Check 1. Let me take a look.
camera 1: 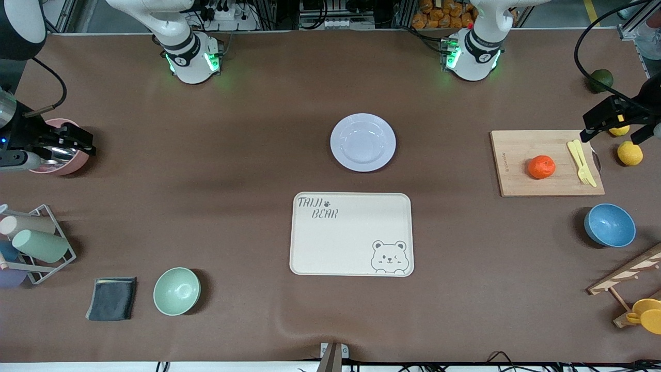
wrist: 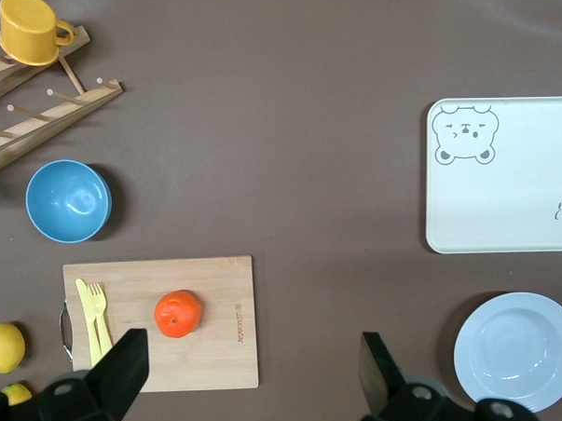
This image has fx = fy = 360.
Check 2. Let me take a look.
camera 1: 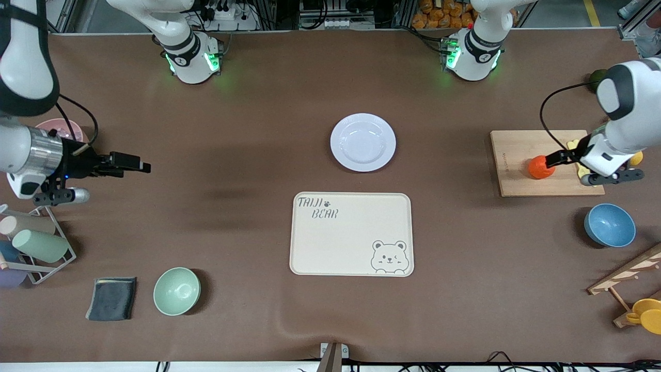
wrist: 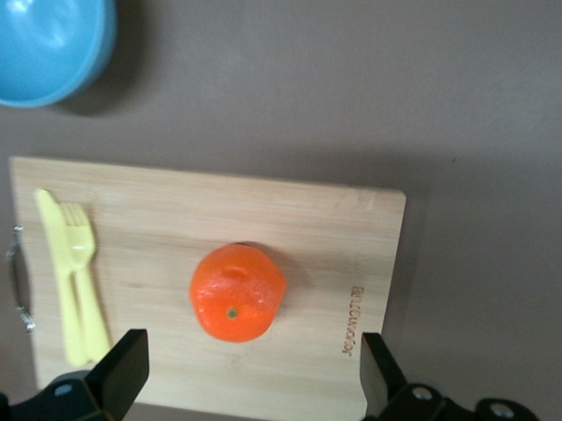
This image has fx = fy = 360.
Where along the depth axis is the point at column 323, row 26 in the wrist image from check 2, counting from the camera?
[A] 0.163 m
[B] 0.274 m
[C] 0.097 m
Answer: B
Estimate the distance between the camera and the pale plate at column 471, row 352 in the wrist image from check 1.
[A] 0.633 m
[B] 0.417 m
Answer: A
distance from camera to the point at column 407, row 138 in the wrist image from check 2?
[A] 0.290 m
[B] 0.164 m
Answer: A
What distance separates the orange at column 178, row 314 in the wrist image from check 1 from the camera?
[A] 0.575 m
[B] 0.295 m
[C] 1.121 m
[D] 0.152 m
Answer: A
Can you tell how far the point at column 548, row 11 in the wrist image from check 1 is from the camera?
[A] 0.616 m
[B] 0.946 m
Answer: A
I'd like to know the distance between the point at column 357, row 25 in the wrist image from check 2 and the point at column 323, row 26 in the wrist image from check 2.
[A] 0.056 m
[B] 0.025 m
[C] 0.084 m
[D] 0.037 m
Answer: B
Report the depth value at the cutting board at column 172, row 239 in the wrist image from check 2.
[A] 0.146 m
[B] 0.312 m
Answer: B
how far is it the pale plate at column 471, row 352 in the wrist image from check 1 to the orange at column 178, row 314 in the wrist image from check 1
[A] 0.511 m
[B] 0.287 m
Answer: A
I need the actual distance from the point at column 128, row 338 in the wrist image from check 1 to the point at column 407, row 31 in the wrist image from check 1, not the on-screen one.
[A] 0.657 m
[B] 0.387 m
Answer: A
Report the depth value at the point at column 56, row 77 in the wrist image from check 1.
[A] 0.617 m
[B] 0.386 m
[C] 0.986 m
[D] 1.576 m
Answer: A
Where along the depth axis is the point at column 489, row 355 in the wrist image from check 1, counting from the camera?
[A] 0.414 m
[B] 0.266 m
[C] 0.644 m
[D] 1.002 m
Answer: C
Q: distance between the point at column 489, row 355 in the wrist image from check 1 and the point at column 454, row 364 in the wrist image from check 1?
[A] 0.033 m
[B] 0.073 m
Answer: B
